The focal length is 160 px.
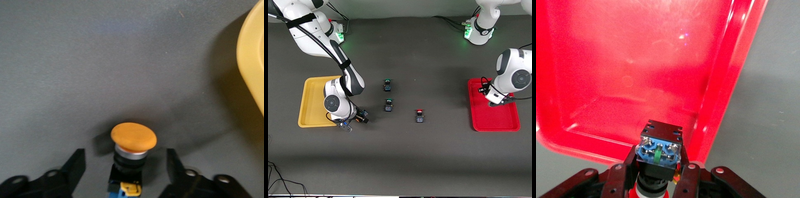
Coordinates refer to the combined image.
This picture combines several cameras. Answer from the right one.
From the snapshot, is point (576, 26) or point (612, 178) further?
point (576, 26)

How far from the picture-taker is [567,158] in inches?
12.00

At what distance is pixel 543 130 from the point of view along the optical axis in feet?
0.812

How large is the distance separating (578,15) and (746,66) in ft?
0.718

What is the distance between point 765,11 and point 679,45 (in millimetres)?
99

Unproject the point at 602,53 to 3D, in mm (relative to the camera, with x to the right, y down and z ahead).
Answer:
(-88, -63, 212)

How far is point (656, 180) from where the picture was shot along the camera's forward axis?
135 mm

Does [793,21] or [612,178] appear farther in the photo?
[793,21]

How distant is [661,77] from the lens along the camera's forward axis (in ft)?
0.711

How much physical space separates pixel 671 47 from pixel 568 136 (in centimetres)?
22.5

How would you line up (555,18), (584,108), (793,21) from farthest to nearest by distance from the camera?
(584,108)
(555,18)
(793,21)

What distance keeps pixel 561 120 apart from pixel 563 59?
0.107 metres

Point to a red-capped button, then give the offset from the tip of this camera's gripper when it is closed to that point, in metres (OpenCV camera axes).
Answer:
(657, 149), offset (0.001, -0.022, -0.034)

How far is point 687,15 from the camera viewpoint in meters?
0.183

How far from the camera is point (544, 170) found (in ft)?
1.071

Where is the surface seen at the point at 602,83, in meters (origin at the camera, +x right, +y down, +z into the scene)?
(-0.096, -0.024, 0.231)

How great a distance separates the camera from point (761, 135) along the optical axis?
0.236m

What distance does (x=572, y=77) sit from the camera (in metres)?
0.232
